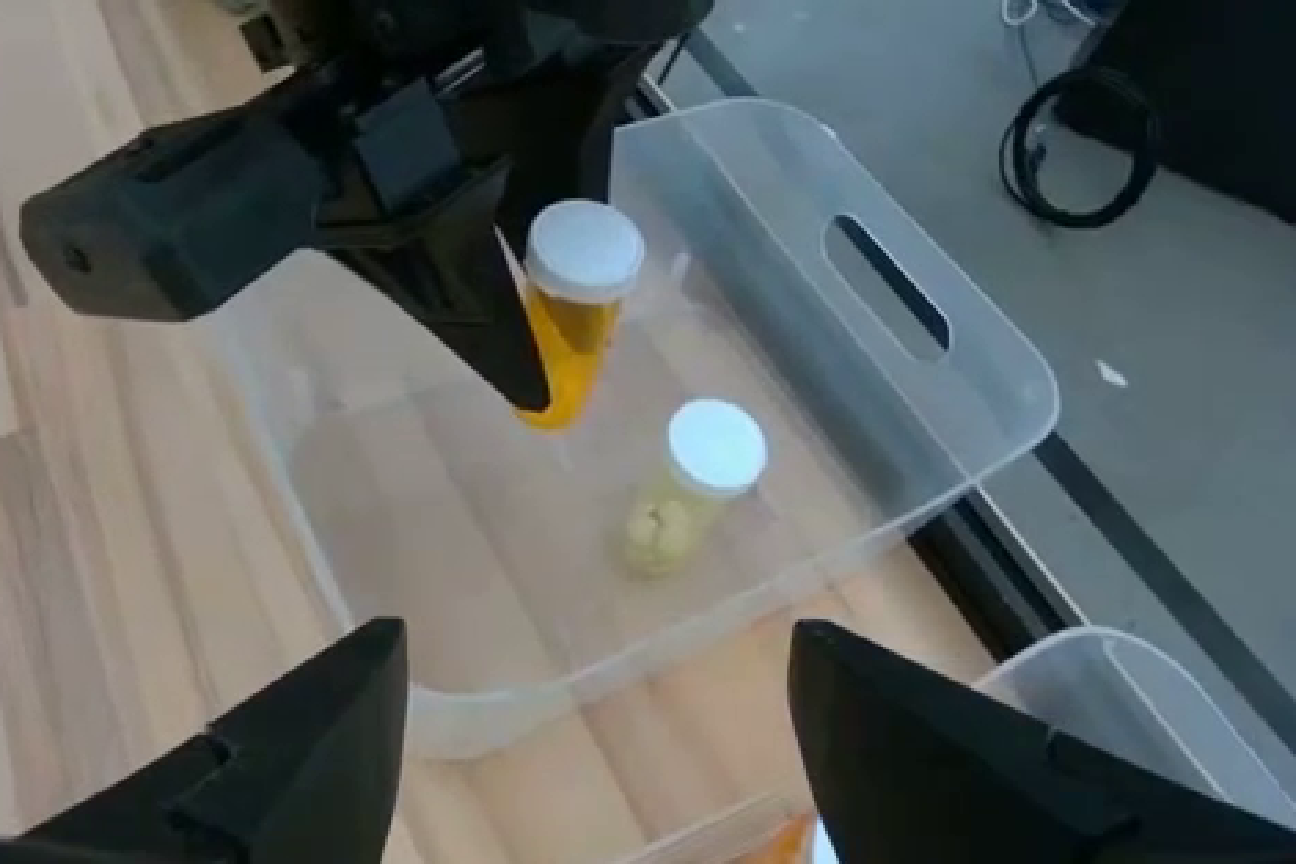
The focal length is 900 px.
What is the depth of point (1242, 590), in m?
1.324
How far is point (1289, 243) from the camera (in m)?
1.757
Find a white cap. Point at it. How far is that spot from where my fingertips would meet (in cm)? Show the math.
Where the fingertips would meet: at (614, 653), depth ~ 10.9 cm
White cap: at (581, 251), depth ~ 20.5 cm
Forward = object depth - fingertip depth = 20.5 - 10.9 = 9.6 cm
Right of the fingertips ~ 0.2 cm
Down from the fingertips ~ -7.6 cm
Straight-line distance = sqrt(forward**2 + right**2 + down**2) = sqrt(9.6**2 + 0.2**2 + (-7.6)**2) = 12.2 cm
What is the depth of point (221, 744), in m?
0.072
